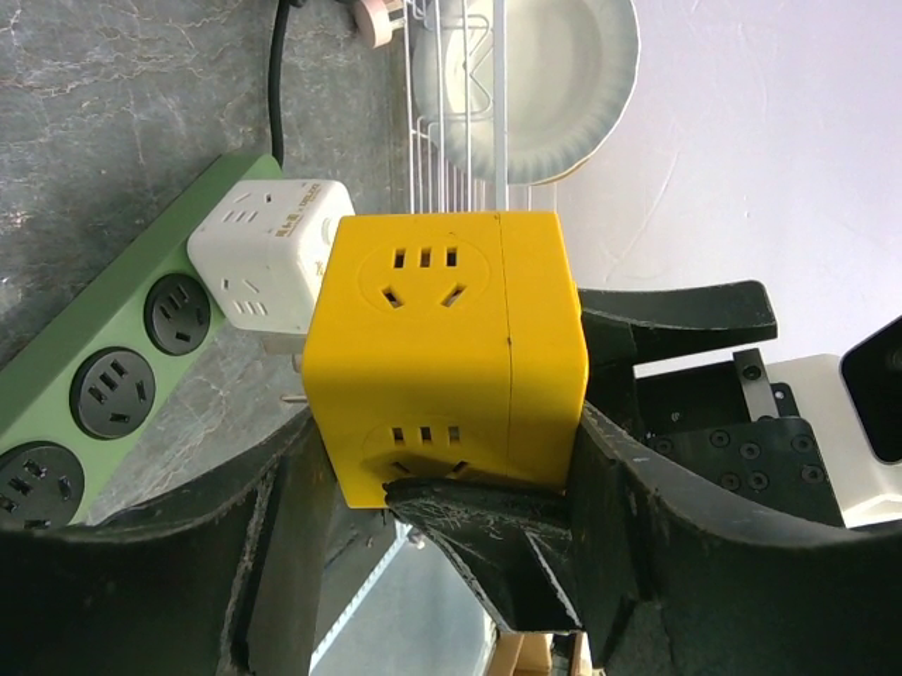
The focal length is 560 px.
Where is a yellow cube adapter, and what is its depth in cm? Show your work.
Position in the image: (446, 359)
Edges: (303, 363), (586, 356)
Size in the image = sqrt((586 - 303)**2 + (363 - 356)**2) = 283 px
Actual size ~ 5.7 cm
Distance = focal length * actual size / size in the image = 560 * 5.7 / 283 = 11.3 cm
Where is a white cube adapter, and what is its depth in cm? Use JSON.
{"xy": [258, 252], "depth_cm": 23.2}
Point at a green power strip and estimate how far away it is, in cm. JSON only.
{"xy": [104, 317], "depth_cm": 21.5}
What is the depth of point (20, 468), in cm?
18.1
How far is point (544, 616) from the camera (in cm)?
16.5
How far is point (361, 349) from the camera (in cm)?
11.2
